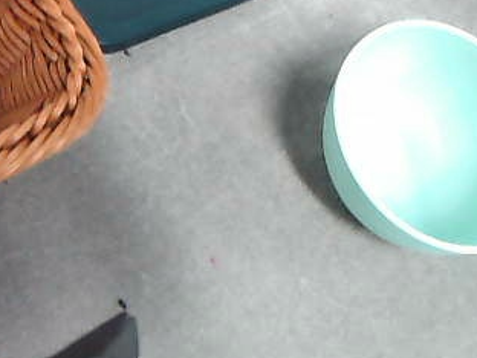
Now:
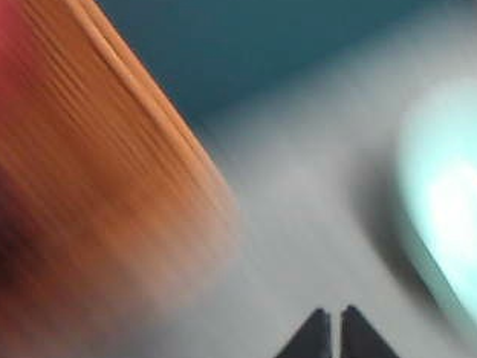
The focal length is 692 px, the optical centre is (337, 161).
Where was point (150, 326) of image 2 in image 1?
[1, 192]
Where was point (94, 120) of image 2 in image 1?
out of view
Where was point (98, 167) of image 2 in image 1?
out of view
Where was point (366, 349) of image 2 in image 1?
on the gripper
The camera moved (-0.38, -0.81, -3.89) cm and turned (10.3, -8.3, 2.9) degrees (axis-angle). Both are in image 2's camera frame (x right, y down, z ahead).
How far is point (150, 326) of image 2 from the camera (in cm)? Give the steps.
In image 1: (1, 192)
Lens distortion: small
Corrected for the turn = (1, 192) rotated by (-10.3, 8.3, -2.9) degrees = (116, 328)
Disparity in x = 116 − 150 = -34 px
Pixels from centre = 116 − 337 = -221 px
Depth = (focal length × move right − pixels from centre × move ahead) ÷ disparity = (692 × (-0.38) − (-221) × (-3.89)) ÷ (-34) = (-262.96 − 859.69) ÷ (-34) = -1122.65 ÷ (-34) = 33.0 cm
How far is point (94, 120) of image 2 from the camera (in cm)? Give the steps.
In image 1: out of view, so can't triangulate
Estimated depth ≈ 35.0 cm
